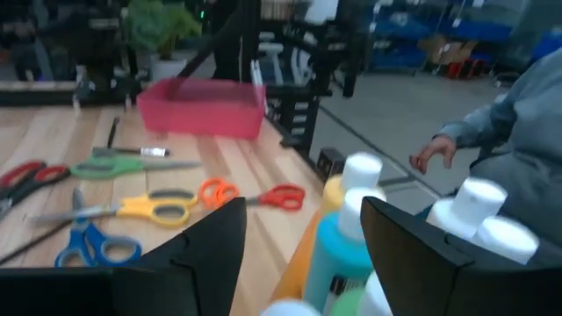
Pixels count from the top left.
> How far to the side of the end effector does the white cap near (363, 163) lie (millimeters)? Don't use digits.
Right: fifty-one millimetres.
